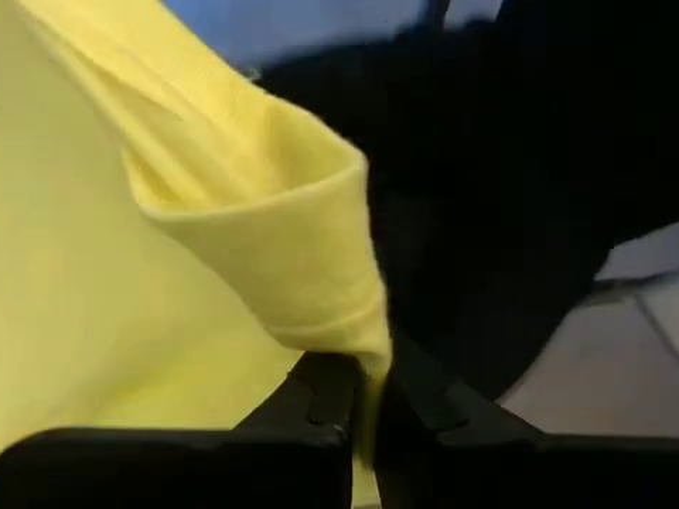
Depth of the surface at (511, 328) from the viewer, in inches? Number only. 26.1
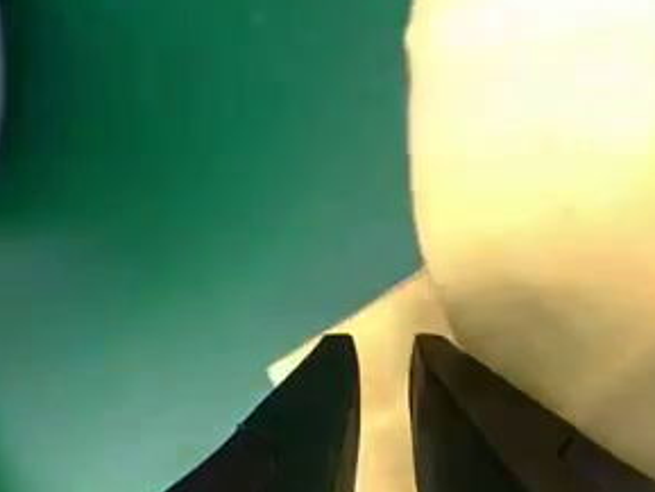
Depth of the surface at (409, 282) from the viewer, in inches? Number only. 4.8
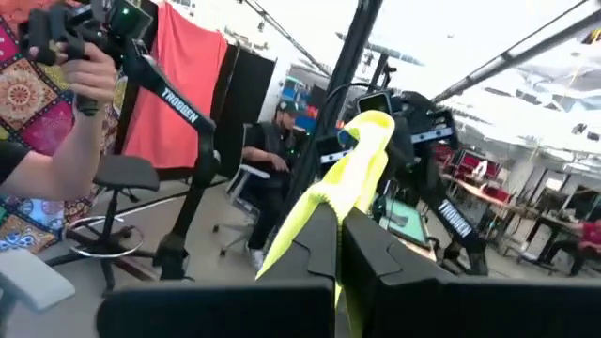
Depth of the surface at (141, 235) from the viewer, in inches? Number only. 93.2
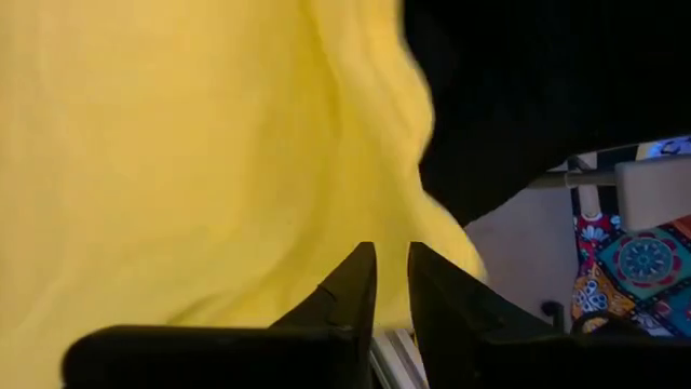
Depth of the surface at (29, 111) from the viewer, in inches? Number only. 5.4
